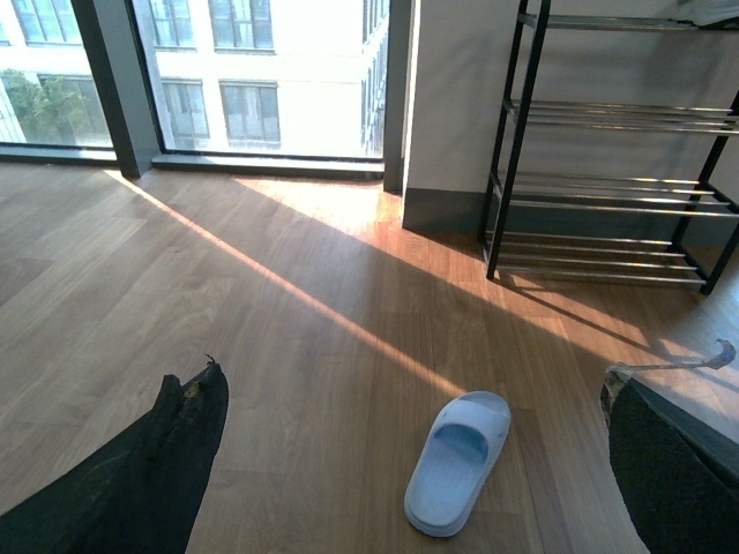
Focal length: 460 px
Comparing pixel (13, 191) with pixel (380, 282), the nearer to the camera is pixel (380, 282).
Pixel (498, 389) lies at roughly 75.4 centimetres from the camera.
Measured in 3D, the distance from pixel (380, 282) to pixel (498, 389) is 36.6 centimetres.
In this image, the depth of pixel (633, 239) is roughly 125.3 centimetres.
